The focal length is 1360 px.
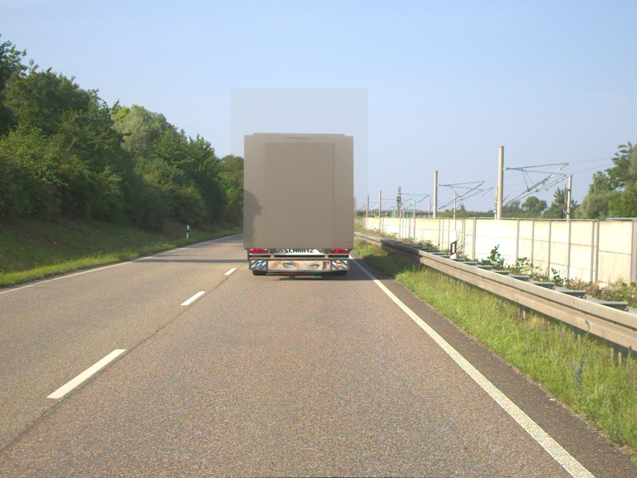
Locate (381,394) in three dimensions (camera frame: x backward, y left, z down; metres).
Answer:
(-11.68, -0.54, 1.32)

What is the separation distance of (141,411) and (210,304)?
1229cm

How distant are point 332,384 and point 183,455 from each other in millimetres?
3768

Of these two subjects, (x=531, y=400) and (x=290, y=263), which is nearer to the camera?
(x=531, y=400)

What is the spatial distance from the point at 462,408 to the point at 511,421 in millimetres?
781

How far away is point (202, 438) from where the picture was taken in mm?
9285

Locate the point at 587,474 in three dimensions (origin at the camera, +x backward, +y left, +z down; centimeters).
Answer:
(-812, -160, 139)

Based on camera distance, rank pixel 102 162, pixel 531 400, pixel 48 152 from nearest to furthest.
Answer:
pixel 531 400 → pixel 48 152 → pixel 102 162

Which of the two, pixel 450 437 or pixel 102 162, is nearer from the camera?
pixel 450 437

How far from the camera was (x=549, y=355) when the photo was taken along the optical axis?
45.7 feet

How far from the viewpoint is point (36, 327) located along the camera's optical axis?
58.7 feet

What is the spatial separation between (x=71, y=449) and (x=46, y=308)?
12550 millimetres

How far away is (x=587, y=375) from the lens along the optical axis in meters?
12.0

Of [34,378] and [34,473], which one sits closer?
[34,473]

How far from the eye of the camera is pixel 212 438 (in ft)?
30.3

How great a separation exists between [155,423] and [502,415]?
265cm

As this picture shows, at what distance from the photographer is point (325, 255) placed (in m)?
31.5

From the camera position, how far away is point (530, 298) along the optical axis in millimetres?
17293

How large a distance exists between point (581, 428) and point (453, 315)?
34.5ft

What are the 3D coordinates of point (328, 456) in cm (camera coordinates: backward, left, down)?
(-852, -6, 135)

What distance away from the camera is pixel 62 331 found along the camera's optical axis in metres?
17.3

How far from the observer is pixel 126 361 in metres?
14.0

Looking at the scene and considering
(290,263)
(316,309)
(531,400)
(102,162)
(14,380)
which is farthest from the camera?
(102,162)
